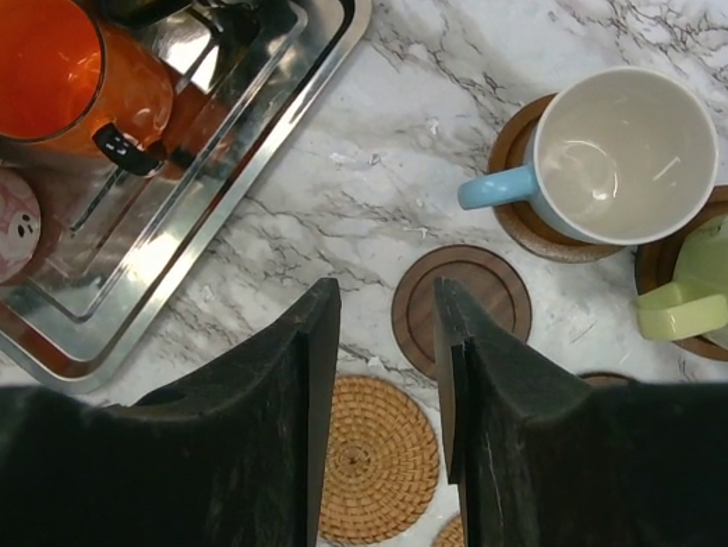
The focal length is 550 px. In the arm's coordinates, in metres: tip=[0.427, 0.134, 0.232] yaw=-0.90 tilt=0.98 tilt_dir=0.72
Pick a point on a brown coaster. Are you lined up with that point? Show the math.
Brown coaster: pixel (490, 279)
Spot straight below the gripper: (418, 278)
Offset right in the picture: about 0.046 m
Offset up in the picture: about -0.001 m
Picture right, in the arm's axes = (cos(yaw), sin(yaw)) = (cos(-0.90), sin(-0.90)) = (0.622, -0.783)
Picture up, in the arm's axes = (-sin(yaw), cos(yaw)) = (0.783, 0.622)
Move = offset right * picture right + offset up * picture up = 0.046 * (0.622, -0.783) + (-0.001) * (0.783, 0.622) = (0.028, -0.037) m
Goal = tip + move = (0.427, 0.134) + (0.028, -0.037) = (0.455, 0.097) m
Distance to move = sqrt(0.028^2 + (-0.037)^2) = 0.046 m
Lined up (within 0.02 m)? 0.046 >= 0.02, so no
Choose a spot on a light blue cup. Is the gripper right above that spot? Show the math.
Light blue cup: pixel (621, 161)
Spot straight below the gripper: (418, 278)
Offset right in the picture: about 0.124 m
Offset up in the picture: about 0.070 m
Picture right, in the arm's axes = (cos(yaw), sin(yaw)) = (cos(-0.90), sin(-0.90)) = (0.622, -0.783)
Picture up, in the arm's axes = (-sin(yaw), cos(yaw)) = (0.783, 0.622)
Move = offset right * picture right + offset up * picture up = 0.124 * (0.622, -0.783) + 0.070 * (0.783, 0.622) = (0.132, -0.054) m
Goal = tip + move = (0.427, 0.134) + (0.132, -0.054) = (0.559, 0.080) m
Distance to move = sqrt(0.132^2 + (-0.054)^2) = 0.143 m
Lined up (within 0.02 m)? 0.143 >= 0.02, so no
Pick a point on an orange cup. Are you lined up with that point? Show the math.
Orange cup: pixel (56, 81)
Spot straight below the gripper: (418, 278)
Offset right in the picture: about -0.244 m
Offset up in the picture: about 0.134 m
Picture right, in the arm's axes = (cos(yaw), sin(yaw)) = (cos(-0.90), sin(-0.90)) = (0.622, -0.783)
Picture up, in the arm's axes = (-sin(yaw), cos(yaw)) = (0.783, 0.622)
Move = offset right * picture right + offset up * picture up = -0.244 * (0.622, -0.783) + 0.134 * (0.783, 0.622) = (-0.047, 0.274) m
Goal = tip + move = (0.427, 0.134) + (-0.047, 0.274) = (0.380, 0.408) m
Distance to move = sqrt((-0.047)^2 + 0.274^2) = 0.278 m
Lined up (within 0.02 m)? 0.278 >= 0.02, so no
